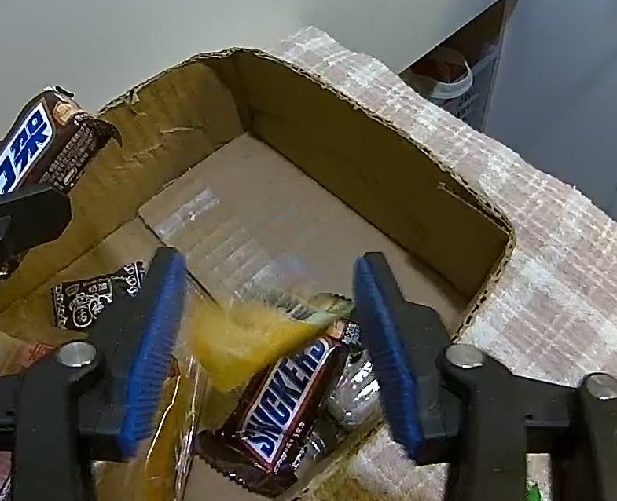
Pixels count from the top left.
Of the surface at (178, 34) and the surface at (126, 104), the camera is closer to the surface at (126, 104).
The surface at (325, 122) has a depth from the camera of 21cm.
Of the pair the surface at (180, 426) and the surface at (307, 191), the one farther out is the surface at (307, 191).
The estimated depth of the surface at (601, 349) from the camera is 19cm.
Measured point to point, the surface at (601, 349) and the surface at (180, 426) are 18cm apart.
The distance from the camera to the surface at (397, 235) is 22cm.
As the crow flies, the surface at (126, 104) to the surface at (178, 34) is 8cm.
